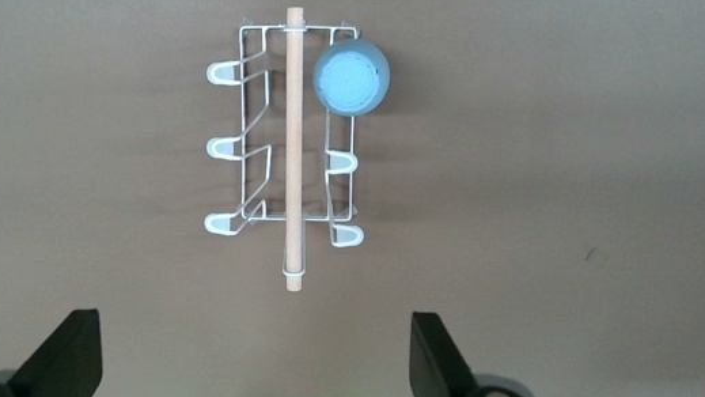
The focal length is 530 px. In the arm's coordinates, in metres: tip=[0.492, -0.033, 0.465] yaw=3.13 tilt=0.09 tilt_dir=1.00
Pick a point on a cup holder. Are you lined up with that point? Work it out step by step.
Cup holder: pixel (294, 154)
Going straight down, the gripper lands at: (293, 159)
Error right in the picture ≈ 0.001 m
Error up in the picture ≈ 0.004 m
Picture right, in the arm's axes = (cos(yaw), sin(yaw)) = (cos(3.13), sin(3.13)) = (-1.000, 0.012)
Picture up, in the arm's axes = (-sin(yaw), cos(yaw)) = (-0.012, -1.000)
Move = error right · picture right + error up · picture up = 0.001 · (-1.000, 0.012) + 0.004 · (-0.012, -1.000) = (-0.001, -0.004) m
Goal = tip + move = (0.492, -0.033) + (-0.001, -0.004) = (0.491, -0.037) m
Distance to move = √((-0.001)² + (-0.004)²) = 0.004 m
Lined up (within 0.02 m)? 0.004 < 0.02, so yes
